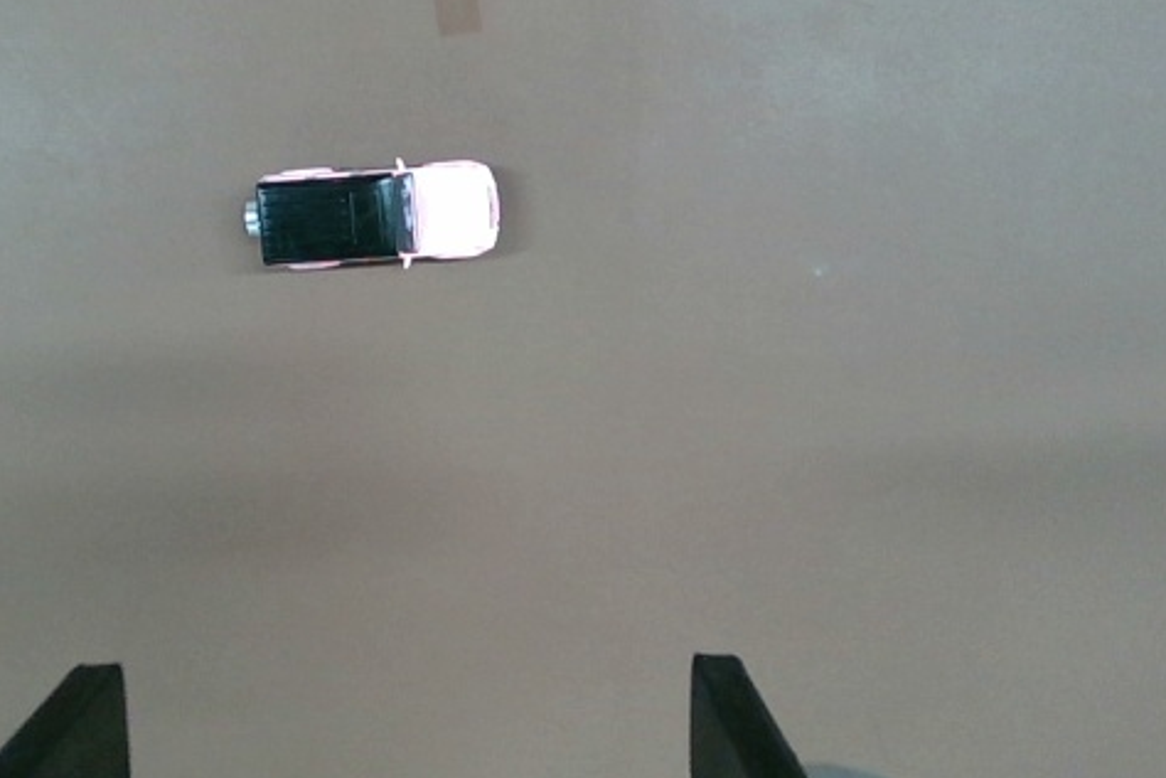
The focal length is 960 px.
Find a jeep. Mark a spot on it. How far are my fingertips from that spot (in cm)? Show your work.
Where the fingertips would meet: at (415, 676), depth ≈ 16.4 cm
Jeep: at (377, 217), depth ≈ 49.7 cm
Forward = object depth - fingertip depth = 49.7 - 16.4 = 33.3 cm
Right of the fingertips ≈ -4.0 cm
Down from the fingertips ≈ -11.3 cm
Distance = √(forward² + right² + down²) = √(33.3² + (-4.0)² + (-11.3)²) = 35.4 cm
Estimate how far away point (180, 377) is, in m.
0.549
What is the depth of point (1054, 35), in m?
0.506
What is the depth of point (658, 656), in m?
0.560
